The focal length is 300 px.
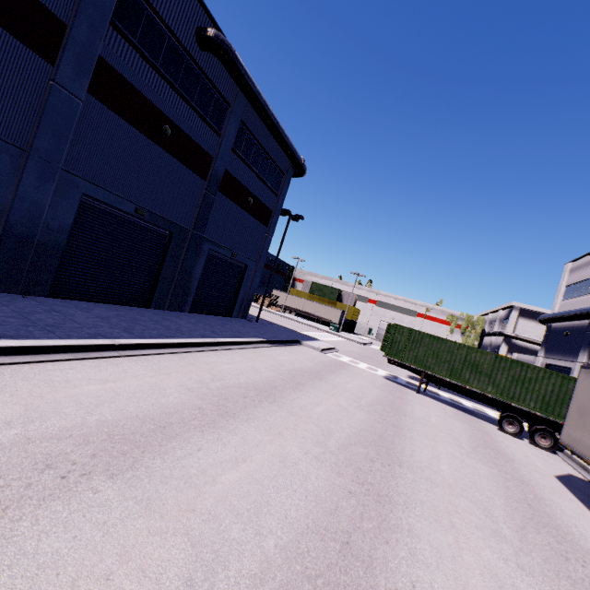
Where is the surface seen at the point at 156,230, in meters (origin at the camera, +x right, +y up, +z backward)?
(-7.39, 3.41, -15.72)

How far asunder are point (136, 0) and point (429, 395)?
78.6 ft

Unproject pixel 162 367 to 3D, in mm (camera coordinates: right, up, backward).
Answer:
(-3962, -2168, -8836)

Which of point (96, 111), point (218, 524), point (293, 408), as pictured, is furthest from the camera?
point (96, 111)

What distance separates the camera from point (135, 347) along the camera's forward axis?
30.9ft

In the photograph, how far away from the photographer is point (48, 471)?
12.7ft

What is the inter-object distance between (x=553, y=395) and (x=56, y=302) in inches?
865

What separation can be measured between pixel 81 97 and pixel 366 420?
15.3 m

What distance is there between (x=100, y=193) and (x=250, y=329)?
37.6 feet

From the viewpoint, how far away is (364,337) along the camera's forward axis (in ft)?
201

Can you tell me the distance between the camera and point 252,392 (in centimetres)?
912

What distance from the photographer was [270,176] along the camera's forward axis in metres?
23.3

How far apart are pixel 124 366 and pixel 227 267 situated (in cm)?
1451

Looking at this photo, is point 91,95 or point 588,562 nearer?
point 588,562

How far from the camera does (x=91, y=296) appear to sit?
536 inches

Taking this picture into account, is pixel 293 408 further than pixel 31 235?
No

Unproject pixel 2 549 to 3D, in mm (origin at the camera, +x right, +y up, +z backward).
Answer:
(-2796, -2435, -2818)

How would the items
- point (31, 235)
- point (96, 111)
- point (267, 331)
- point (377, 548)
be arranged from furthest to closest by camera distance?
1. point (267, 331)
2. point (96, 111)
3. point (31, 235)
4. point (377, 548)

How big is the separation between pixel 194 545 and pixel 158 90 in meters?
16.5

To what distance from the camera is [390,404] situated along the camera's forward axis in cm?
1307

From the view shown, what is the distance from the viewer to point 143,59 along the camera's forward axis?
12.5m

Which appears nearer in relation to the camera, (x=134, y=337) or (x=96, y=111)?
(x=134, y=337)

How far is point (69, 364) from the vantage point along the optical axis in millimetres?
7098
